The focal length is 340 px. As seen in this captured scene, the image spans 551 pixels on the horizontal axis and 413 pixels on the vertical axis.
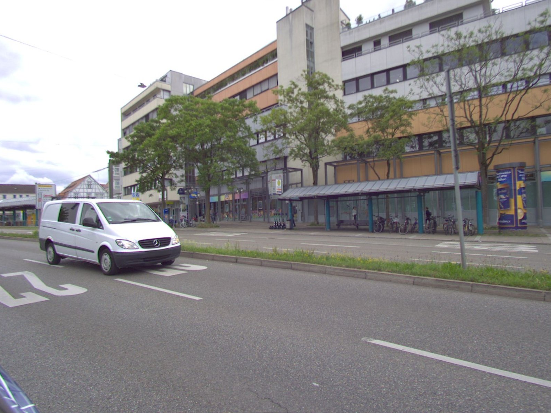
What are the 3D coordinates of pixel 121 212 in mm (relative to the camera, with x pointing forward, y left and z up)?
(10845, 4883, -191)

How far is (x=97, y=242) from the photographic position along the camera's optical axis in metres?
8.45

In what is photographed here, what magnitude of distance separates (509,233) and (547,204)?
965 centimetres

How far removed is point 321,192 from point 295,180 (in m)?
14.8

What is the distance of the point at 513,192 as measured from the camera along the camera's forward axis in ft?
66.2

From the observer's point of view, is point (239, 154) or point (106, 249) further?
point (239, 154)

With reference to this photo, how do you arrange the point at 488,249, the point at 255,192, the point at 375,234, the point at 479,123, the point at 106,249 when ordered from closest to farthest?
the point at 106,249, the point at 488,249, the point at 375,234, the point at 479,123, the point at 255,192

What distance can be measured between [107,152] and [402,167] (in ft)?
94.4

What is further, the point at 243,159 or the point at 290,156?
the point at 290,156

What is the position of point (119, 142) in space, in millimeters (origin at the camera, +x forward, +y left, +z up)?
(77047, 35234, 14037)

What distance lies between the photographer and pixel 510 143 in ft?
90.3

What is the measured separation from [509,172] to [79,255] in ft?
72.9

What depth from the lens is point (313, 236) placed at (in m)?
23.2

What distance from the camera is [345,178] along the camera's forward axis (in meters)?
35.5

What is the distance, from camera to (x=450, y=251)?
14100 millimetres

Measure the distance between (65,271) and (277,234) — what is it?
680 inches

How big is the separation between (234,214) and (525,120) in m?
30.9

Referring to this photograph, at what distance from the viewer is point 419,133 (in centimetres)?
3162

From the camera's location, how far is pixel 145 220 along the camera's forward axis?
10102mm

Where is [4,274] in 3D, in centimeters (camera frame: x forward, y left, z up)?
(880, 699, -170)

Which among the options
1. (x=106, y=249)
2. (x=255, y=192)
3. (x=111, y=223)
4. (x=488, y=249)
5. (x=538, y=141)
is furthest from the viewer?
(x=255, y=192)

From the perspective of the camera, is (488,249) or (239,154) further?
(239,154)

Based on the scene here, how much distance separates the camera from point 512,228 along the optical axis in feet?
66.1
